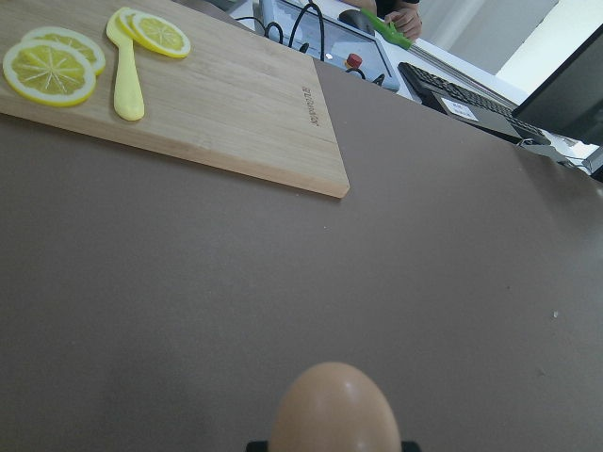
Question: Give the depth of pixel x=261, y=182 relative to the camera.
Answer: 38.8 centimeters.

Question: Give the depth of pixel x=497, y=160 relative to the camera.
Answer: 68.7 centimeters.

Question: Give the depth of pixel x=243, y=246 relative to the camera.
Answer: 33.0 centimeters.

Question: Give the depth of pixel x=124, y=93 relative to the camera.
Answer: 34.0 centimeters.

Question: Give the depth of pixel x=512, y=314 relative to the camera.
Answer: 43.4 centimeters.

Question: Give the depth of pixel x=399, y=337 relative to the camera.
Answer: 34.5 centimeters.

